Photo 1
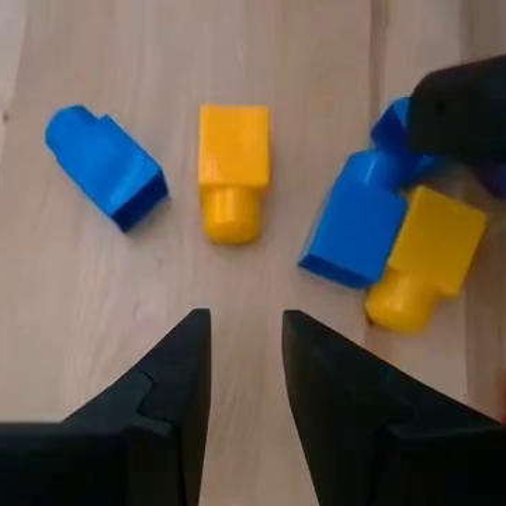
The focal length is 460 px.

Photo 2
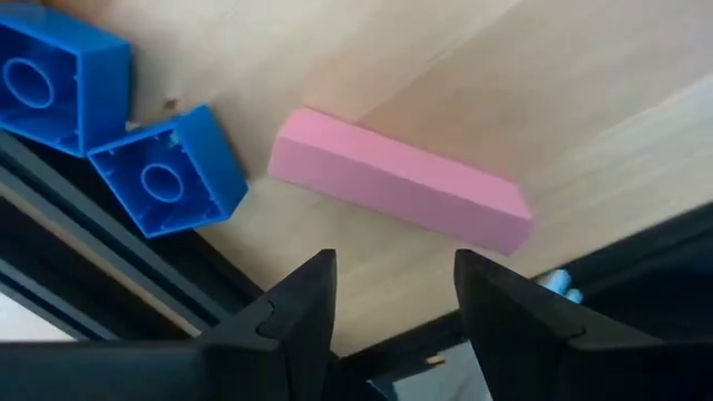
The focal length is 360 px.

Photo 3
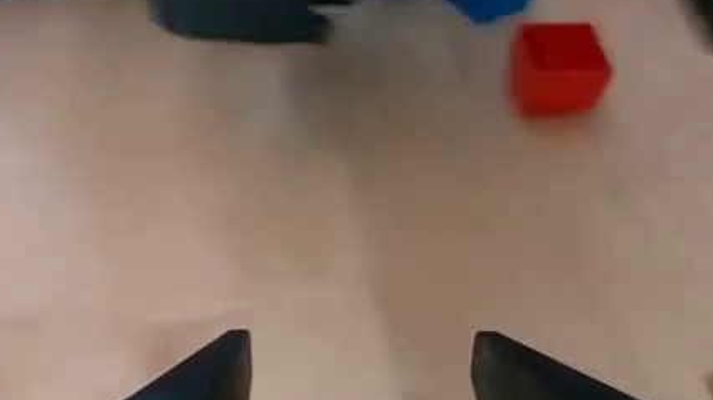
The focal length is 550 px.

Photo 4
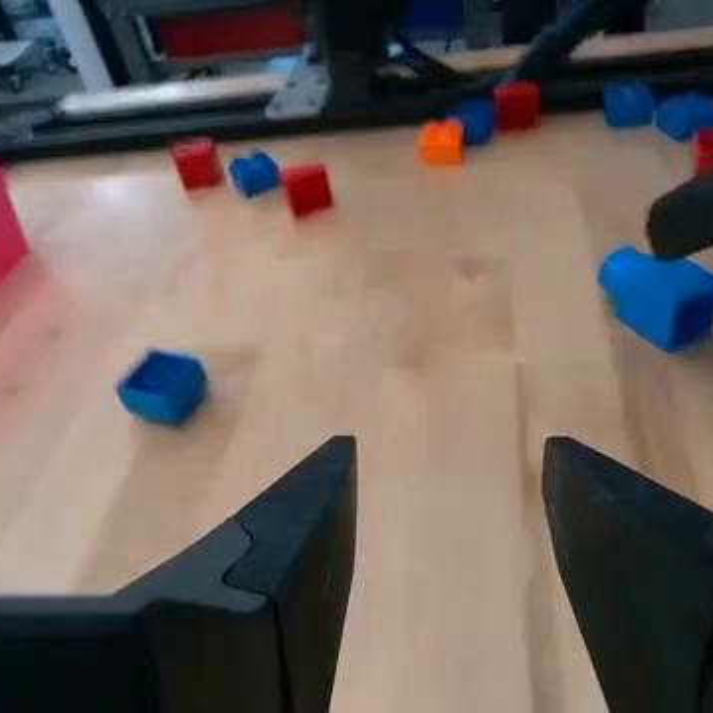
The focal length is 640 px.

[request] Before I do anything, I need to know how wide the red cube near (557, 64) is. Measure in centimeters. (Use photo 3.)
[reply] 3.7 cm
